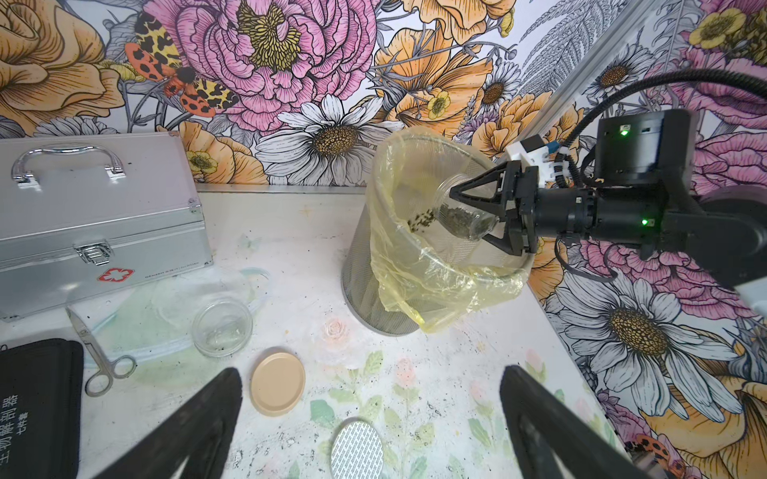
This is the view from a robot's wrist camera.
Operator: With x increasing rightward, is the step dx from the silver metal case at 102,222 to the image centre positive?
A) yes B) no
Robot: A) yes
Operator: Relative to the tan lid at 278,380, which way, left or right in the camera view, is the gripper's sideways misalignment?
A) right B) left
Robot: A) right
